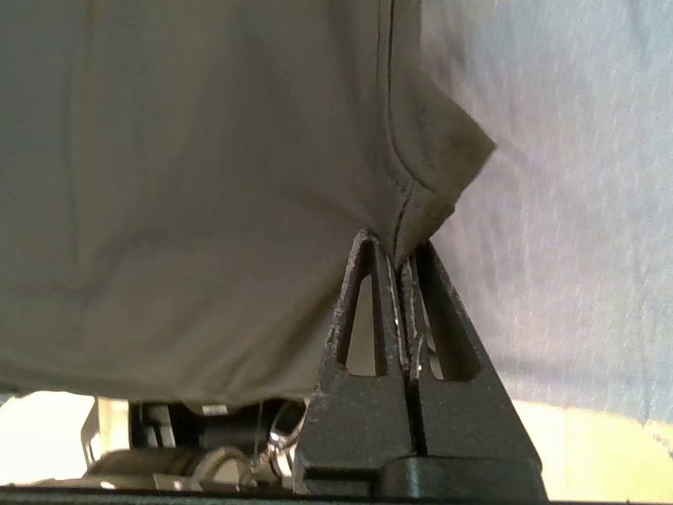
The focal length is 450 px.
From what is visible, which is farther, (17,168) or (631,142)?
(17,168)

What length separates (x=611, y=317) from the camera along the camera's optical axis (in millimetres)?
191

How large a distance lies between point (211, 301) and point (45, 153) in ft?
0.388

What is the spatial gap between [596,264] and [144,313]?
0.217m

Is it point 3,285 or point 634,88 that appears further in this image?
point 3,285

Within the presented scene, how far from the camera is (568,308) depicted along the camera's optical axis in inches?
7.71

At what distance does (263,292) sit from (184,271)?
0.044 metres

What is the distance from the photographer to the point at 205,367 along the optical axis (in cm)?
23.1

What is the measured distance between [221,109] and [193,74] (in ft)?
0.067

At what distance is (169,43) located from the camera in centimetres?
20.5

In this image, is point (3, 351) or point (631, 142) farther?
point (3, 351)

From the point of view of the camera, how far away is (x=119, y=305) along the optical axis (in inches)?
9.40

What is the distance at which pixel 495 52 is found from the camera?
0.192 m

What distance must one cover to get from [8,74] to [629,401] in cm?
35.0

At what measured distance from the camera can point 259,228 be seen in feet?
0.686

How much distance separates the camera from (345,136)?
181 millimetres

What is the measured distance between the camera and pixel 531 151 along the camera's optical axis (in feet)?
0.626

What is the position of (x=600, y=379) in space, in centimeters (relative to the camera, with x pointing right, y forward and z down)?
(12.3, 20.4, 5.9)

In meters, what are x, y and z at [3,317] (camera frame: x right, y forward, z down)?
(-0.185, 0.255, 0.036)

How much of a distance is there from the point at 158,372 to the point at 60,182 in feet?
0.363

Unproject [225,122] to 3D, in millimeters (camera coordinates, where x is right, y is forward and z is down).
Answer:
(-49, 203, -58)
